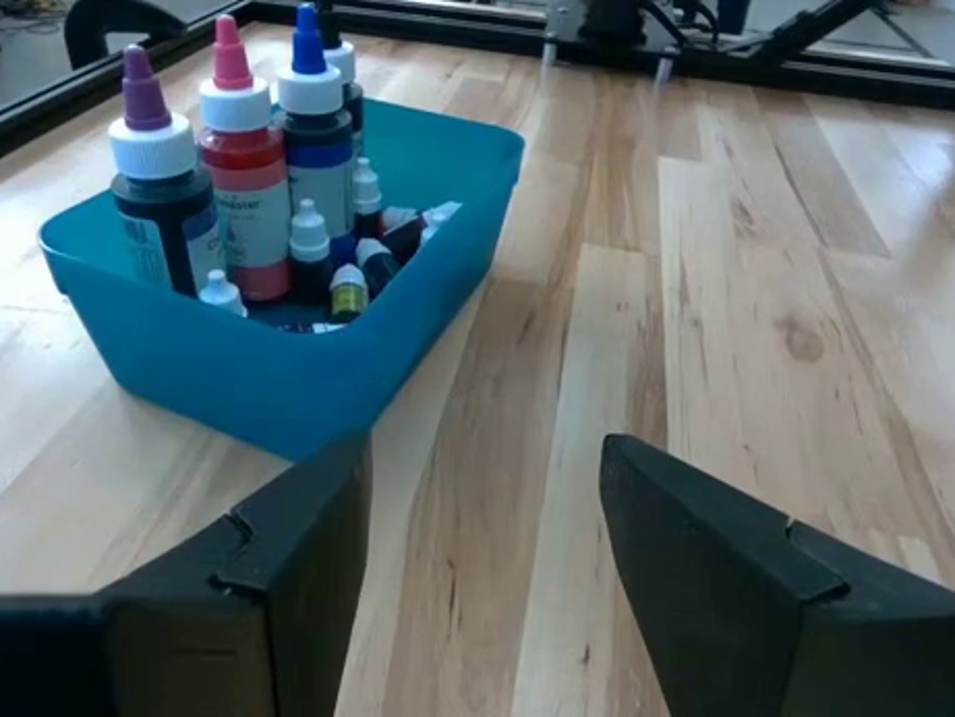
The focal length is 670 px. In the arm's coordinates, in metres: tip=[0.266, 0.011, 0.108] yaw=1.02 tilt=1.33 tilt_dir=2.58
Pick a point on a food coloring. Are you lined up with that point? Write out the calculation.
Food coloring: at (243, 160)
Where the gripper would land if it went straight down: below the picture
Gap right in the picture ≈ -0.087 m
Gap up in the picture ≈ 0.181 m
Picture right, in the arm's axes = (cos(yaw), sin(yaw)) = (cos(1.02), sin(1.02)) = (0.523, 0.852)
Picture up, in the arm's axes = (-sin(yaw), cos(yaw)) = (-0.852, 0.523)
Move = gap right * picture right + gap up * picture up = -0.087 * (0.523, 0.852) + 0.181 * (-0.852, 0.523) = (-0.200, 0.021) m
Goal = tip + move = (0.266, 0.011) + (-0.200, 0.021) = (0.066, 0.032) m
Length of the move = sqrt((-0.200)^2 + 0.021^2) = 0.201 m
Lined up (within 0.02 m)? 0.201 >= 0.02, so no
